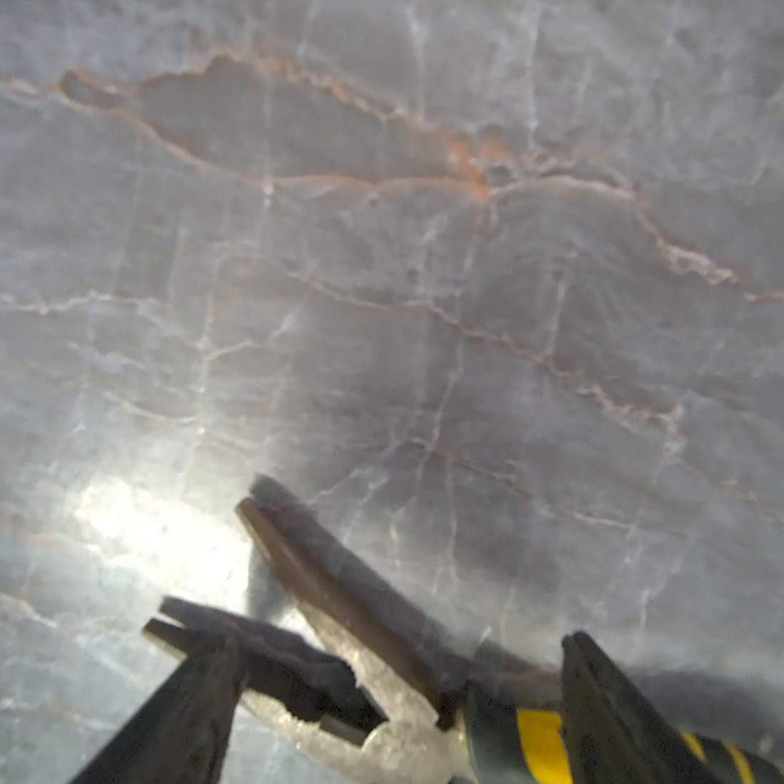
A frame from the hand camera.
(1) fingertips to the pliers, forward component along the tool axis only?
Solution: 0.5 cm
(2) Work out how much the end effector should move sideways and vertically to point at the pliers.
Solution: 0.9 cm left; 1.8 cm down
